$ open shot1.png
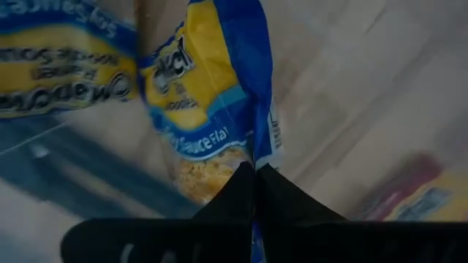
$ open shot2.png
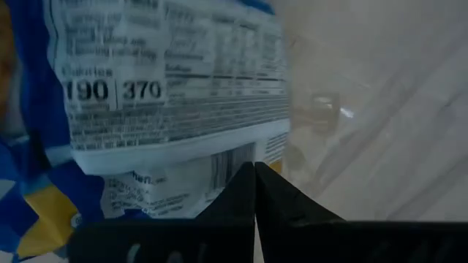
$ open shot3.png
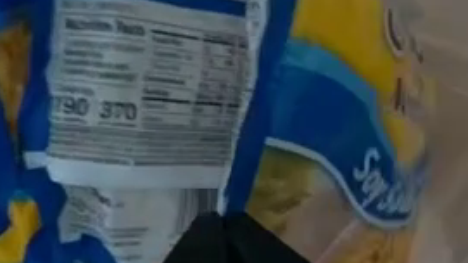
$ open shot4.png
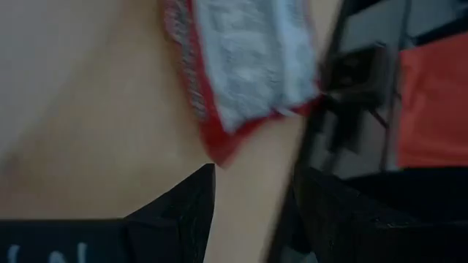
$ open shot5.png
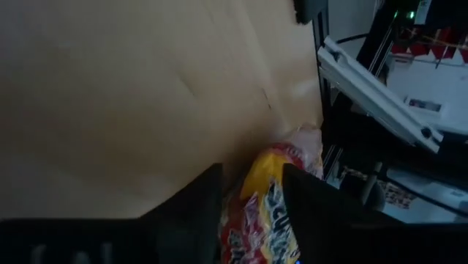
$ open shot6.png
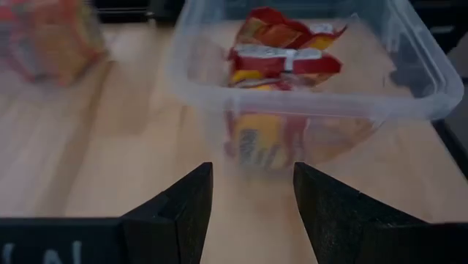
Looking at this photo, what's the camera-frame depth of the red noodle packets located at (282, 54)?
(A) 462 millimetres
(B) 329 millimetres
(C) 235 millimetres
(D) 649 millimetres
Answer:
(C)
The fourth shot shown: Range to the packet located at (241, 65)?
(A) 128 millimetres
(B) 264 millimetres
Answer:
(A)
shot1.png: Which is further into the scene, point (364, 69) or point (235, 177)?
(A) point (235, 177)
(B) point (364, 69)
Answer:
(B)
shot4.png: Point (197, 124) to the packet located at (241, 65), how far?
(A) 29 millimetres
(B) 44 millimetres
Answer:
(B)
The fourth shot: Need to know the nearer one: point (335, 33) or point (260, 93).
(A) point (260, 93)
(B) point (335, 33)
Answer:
(A)
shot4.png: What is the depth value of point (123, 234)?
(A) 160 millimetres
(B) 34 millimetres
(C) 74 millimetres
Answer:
(B)
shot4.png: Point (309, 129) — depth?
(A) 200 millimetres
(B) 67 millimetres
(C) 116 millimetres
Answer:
(A)
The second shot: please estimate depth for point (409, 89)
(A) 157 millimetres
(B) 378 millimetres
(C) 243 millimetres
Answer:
(A)
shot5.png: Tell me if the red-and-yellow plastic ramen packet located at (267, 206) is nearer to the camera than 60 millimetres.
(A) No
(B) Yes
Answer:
(A)
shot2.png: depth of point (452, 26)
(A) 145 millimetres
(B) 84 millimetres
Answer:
(A)
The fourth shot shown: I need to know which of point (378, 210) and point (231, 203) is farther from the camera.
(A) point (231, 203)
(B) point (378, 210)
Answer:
(A)
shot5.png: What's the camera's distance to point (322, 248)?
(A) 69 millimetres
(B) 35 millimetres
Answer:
(A)
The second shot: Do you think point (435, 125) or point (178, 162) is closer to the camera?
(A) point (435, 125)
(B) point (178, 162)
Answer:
(B)
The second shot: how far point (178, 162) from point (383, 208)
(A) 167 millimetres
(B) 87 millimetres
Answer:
(A)
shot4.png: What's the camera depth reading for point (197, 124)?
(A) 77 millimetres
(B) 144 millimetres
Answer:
(B)
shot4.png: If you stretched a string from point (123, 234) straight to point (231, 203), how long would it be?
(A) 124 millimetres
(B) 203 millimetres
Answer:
(A)
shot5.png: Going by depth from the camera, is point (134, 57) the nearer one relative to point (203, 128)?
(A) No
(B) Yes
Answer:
(B)
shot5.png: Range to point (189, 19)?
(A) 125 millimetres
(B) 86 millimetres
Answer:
(B)
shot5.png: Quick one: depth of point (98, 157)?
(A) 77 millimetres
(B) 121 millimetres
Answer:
(A)
